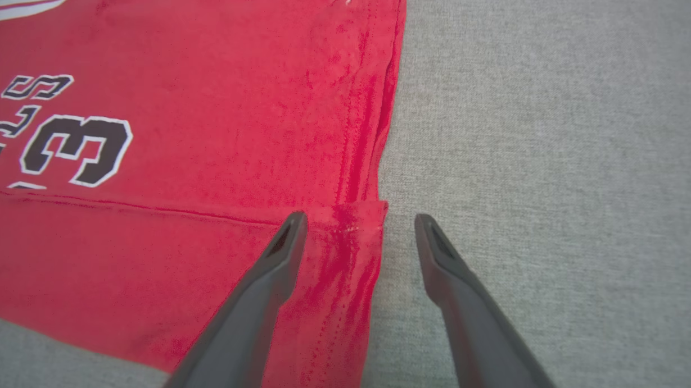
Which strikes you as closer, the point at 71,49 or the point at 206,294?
the point at 206,294

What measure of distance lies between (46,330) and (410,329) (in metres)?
0.177

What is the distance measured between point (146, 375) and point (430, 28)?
233mm

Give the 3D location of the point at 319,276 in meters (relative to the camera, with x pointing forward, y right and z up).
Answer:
(0.118, -0.011, -0.036)

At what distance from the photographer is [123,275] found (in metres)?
0.130

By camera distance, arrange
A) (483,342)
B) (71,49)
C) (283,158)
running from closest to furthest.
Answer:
1. (483,342)
2. (283,158)
3. (71,49)

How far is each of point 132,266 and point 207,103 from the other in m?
0.094

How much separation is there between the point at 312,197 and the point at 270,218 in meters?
0.022

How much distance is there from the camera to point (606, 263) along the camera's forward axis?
0.353ft

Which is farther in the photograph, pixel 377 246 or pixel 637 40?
pixel 637 40

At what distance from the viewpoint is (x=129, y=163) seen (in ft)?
0.497

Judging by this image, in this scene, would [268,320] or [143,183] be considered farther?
[143,183]

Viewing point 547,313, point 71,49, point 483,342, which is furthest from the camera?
point 71,49

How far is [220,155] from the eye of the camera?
0.475 feet

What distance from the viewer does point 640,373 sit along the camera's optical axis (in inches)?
3.70

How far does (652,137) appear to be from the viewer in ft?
0.406

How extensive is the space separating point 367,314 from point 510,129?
0.110 metres

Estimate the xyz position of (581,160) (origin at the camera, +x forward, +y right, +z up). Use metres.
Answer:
(0.123, 0.110, 0.016)

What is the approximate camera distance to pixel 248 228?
130mm

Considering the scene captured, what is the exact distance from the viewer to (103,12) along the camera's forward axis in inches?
8.20

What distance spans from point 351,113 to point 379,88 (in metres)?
0.019

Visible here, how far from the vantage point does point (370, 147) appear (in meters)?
0.130

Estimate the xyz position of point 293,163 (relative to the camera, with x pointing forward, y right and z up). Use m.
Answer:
(0.137, -0.026, 0.015)
